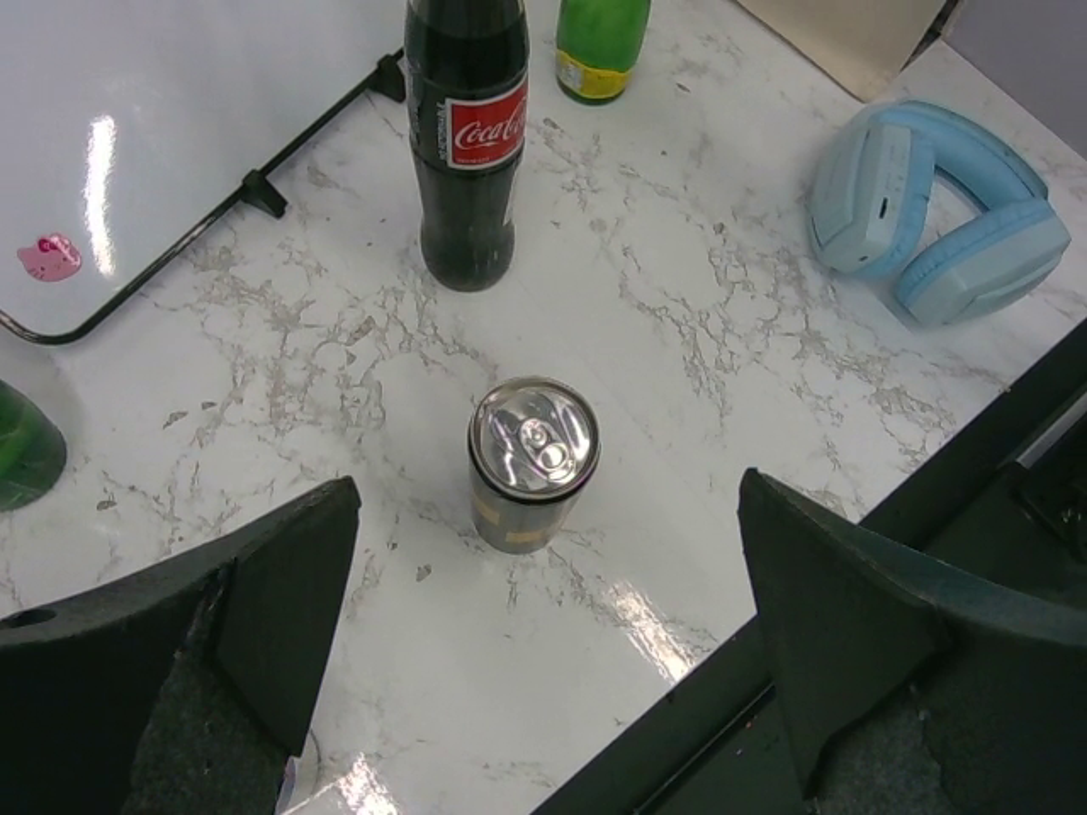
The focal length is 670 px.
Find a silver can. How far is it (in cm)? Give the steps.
Position in the image: (534, 433)
Edges: (473, 465), (595, 465)
Apparent size = 595 - 473 = 122 px
Real size ≈ 5.1 cm
Distance from the camera = focal length * real size / apparent size = 670 * 5.1 / 122 = 28.0 cm
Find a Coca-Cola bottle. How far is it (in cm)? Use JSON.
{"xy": [466, 46], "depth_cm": 29.9}
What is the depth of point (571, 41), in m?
0.506
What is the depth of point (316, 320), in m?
0.448
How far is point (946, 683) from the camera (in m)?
0.070
